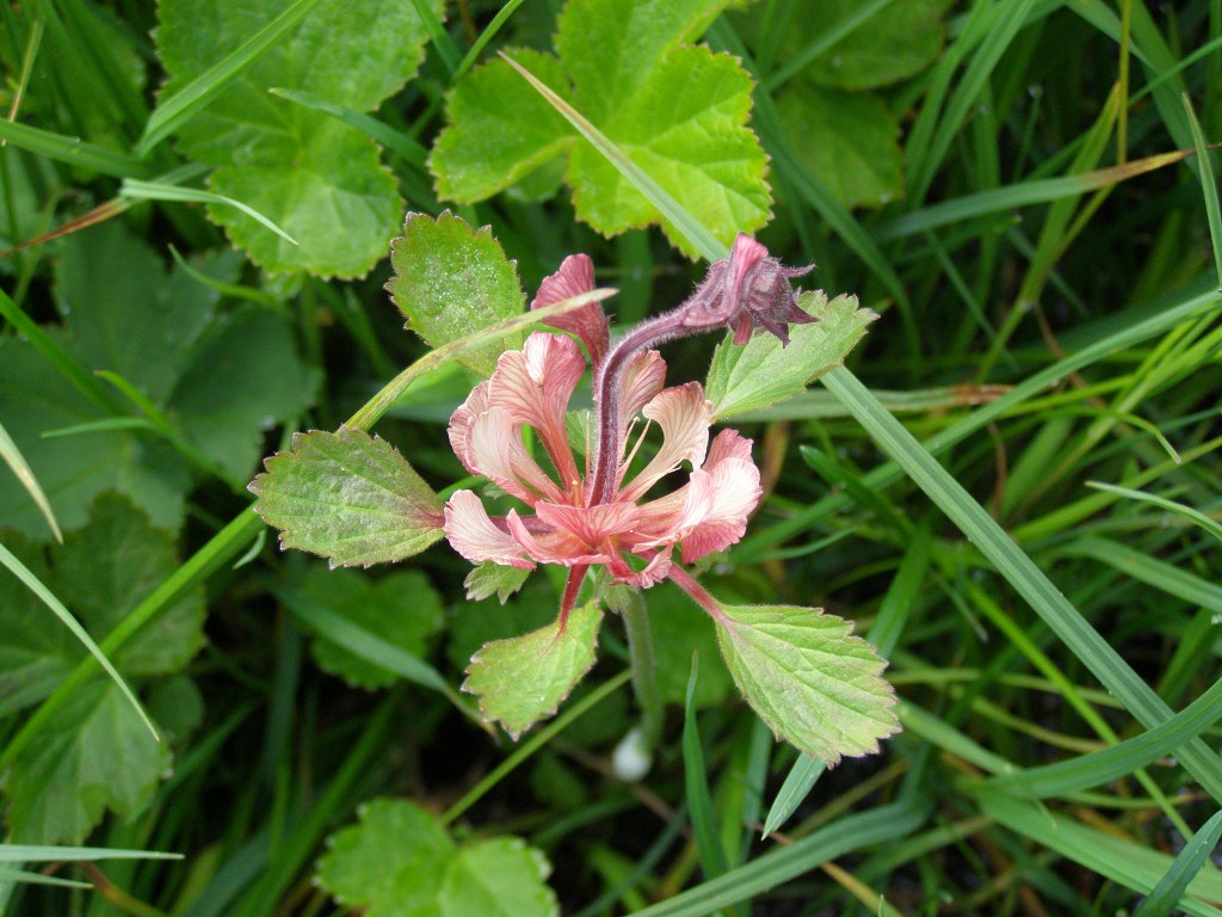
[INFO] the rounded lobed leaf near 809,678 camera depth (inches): 8
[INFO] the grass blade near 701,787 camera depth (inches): 9
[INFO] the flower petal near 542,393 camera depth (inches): 8
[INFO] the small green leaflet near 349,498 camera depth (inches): 8
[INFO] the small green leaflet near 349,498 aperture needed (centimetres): 2
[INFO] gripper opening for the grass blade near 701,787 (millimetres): 3
